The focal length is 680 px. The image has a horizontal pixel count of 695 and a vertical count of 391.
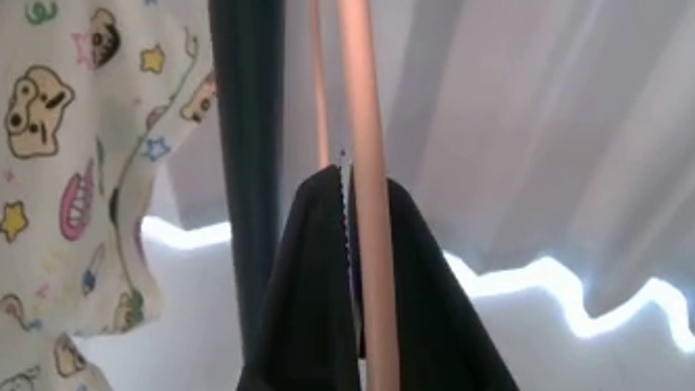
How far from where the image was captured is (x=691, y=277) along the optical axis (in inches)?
48.90

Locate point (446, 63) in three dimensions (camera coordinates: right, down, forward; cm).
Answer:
(12.9, -17.6, 91.4)

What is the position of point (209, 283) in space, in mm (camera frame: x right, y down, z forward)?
(-250, 159, 1196)

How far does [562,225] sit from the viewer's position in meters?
1.17

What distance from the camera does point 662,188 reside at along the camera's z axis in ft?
3.47

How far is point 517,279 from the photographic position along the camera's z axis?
4.174ft

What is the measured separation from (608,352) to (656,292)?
15.5 cm

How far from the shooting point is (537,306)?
4.122ft

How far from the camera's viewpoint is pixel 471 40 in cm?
87.6

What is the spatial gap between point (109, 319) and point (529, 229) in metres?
0.85

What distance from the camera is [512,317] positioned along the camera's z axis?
4.069 feet

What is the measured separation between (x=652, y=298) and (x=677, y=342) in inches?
3.39

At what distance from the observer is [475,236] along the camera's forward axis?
48.37 inches

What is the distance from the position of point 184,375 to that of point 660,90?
0.83 metres

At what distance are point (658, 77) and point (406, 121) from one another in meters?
0.33

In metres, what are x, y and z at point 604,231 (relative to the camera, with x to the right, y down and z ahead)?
(0.427, 0.061, 1.161)

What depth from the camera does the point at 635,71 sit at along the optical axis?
0.90 m
